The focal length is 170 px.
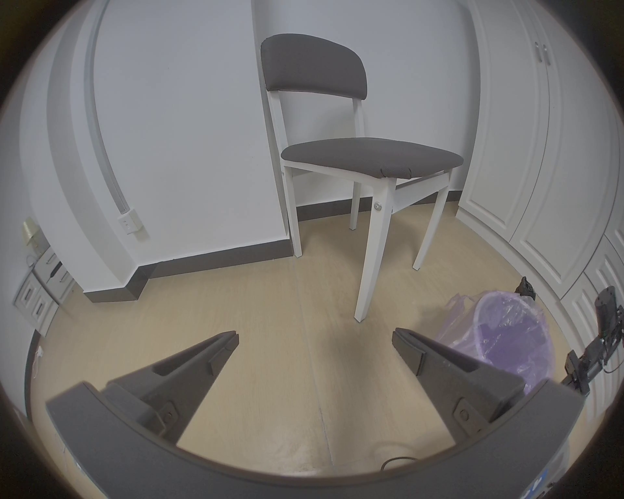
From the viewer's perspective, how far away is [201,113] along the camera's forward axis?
0.351 metres

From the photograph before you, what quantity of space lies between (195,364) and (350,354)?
1.468 feet

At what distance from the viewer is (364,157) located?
223mm

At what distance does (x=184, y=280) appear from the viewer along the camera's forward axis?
2.150ft

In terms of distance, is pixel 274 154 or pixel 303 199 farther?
pixel 303 199

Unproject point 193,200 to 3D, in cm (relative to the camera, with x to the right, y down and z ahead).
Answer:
(-41.9, -17.7, 51.0)

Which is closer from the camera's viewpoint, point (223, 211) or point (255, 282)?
point (223, 211)

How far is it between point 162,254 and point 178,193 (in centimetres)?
32.5

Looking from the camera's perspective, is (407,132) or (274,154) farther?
(407,132)

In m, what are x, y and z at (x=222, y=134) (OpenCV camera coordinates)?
(-0.268, -0.351, 0.405)

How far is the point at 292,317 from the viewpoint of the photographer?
1.655 ft

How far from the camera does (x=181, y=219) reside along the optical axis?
53.9cm

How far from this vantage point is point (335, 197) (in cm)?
90.0

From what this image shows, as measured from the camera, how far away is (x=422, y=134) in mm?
731

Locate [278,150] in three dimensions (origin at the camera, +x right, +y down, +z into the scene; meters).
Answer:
(-0.099, -0.302, 0.459)

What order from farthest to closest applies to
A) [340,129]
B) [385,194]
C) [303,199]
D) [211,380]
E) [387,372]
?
[303,199] → [340,129] → [387,372] → [385,194] → [211,380]

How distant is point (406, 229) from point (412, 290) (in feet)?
1.348

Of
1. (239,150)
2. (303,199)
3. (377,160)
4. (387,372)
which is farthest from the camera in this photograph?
(303,199)

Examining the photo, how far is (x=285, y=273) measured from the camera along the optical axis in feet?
2.140

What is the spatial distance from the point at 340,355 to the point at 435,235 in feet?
2.505

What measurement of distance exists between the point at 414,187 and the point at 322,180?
2.043 ft

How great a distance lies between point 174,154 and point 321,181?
658 mm

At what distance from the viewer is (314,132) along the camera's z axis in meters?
0.675
